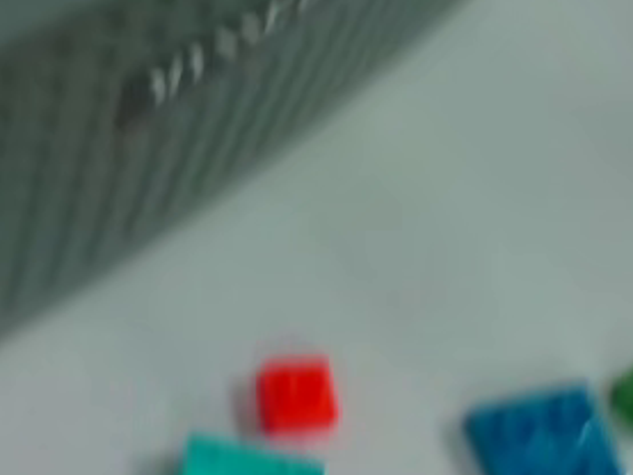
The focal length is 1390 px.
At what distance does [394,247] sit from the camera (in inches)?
14.46

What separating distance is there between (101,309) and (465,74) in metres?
0.134

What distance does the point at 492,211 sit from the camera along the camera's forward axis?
382 mm

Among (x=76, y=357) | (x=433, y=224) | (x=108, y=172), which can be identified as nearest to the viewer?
(x=108, y=172)

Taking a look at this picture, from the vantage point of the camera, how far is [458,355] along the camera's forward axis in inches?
14.08

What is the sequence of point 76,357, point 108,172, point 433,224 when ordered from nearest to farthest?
1. point 108,172
2. point 76,357
3. point 433,224

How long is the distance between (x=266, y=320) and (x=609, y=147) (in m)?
0.123

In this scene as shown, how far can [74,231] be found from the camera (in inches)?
10.90

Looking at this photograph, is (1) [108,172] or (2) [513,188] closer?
(1) [108,172]

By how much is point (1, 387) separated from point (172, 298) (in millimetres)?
48

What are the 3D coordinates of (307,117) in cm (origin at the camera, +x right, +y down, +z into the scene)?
(-0.2, -2.9, 34.0)

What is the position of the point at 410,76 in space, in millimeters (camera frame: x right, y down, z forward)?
(27, -46, 397)

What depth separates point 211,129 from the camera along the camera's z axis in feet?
0.939

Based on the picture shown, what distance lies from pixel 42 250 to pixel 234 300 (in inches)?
3.25

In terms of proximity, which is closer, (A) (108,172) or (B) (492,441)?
(A) (108,172)

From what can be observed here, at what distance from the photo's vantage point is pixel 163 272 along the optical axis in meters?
0.344

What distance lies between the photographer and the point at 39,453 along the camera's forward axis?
313 millimetres

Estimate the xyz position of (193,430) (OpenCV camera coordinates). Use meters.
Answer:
(-0.029, 0.045, 0.327)

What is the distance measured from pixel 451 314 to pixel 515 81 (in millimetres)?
83

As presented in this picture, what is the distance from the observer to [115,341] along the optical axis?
33.1 cm

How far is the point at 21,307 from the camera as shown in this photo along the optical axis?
29.3cm

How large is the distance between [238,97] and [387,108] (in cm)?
11.3

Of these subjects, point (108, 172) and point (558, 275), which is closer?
point (108, 172)
